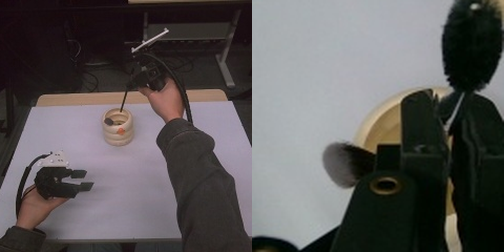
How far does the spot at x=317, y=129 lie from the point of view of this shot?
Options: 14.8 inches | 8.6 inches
14.8 inches
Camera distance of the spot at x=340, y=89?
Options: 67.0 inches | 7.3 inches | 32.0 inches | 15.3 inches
15.3 inches
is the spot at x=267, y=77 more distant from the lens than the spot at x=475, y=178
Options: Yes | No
Yes
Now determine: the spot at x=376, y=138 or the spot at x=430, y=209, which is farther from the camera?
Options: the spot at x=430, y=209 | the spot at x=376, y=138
the spot at x=376, y=138
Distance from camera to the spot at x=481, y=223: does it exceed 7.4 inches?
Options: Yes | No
No
